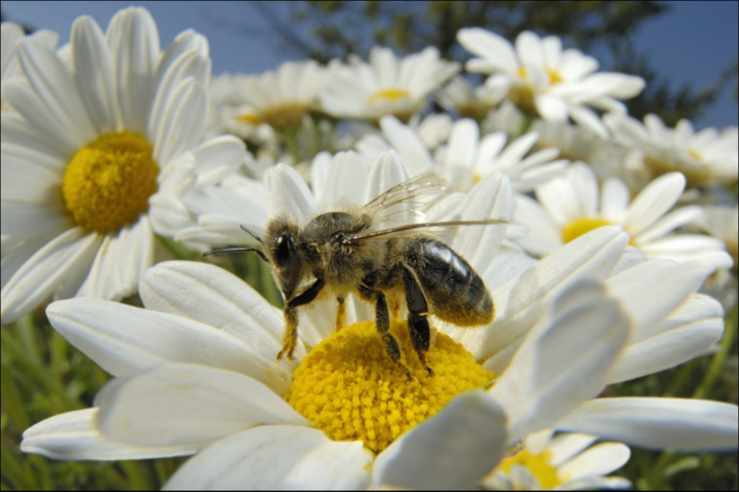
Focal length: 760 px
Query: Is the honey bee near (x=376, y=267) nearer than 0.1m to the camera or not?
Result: yes
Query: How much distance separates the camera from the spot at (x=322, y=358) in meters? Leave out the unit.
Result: 0.045
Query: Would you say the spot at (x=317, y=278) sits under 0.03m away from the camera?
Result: no
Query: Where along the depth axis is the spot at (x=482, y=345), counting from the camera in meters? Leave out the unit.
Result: 0.049
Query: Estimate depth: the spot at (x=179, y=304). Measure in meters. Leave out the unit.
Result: 0.046
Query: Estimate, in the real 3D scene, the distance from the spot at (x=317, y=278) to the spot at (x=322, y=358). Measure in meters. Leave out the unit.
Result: 0.007
